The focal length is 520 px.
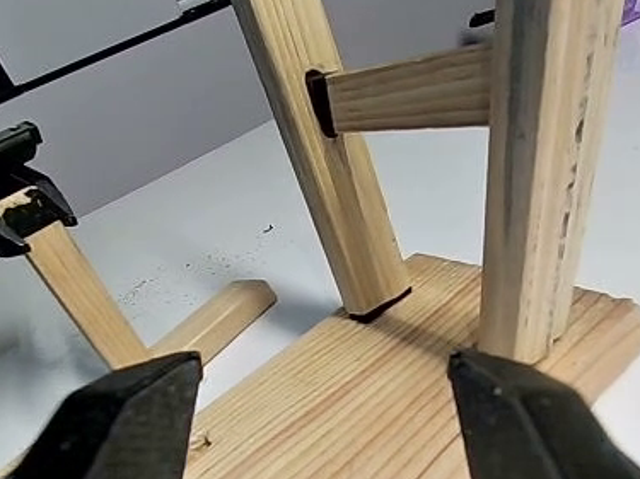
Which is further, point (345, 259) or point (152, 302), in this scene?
point (152, 302)

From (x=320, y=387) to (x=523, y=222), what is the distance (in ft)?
0.39

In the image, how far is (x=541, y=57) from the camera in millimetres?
144

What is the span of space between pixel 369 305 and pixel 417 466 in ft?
0.33

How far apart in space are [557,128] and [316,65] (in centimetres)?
11.7

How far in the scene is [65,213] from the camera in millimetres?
309

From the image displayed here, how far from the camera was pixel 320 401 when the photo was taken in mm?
226

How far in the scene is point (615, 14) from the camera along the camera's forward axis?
0.14 meters

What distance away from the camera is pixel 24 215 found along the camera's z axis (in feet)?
0.98

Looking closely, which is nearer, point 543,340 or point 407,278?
point 543,340

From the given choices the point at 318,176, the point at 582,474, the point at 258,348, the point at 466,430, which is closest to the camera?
the point at 582,474

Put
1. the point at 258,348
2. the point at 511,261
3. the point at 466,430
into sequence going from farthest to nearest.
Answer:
the point at 258,348 > the point at 511,261 > the point at 466,430

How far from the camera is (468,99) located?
180mm

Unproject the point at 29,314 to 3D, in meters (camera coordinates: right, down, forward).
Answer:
(-0.290, 0.077, 0.529)

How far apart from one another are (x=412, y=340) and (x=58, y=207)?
0.21 m

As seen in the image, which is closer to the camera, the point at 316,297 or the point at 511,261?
the point at 511,261

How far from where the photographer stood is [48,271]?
0.995ft

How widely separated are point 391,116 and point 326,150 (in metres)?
0.04

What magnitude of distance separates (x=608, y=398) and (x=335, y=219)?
14.0cm

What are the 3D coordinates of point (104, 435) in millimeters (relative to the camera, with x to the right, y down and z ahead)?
(-28, 25, 64)

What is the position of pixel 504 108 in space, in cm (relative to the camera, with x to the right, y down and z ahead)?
(5.4, -3.7, 15.8)

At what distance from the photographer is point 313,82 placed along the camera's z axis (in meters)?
0.23

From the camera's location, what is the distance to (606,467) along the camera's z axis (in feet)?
0.19
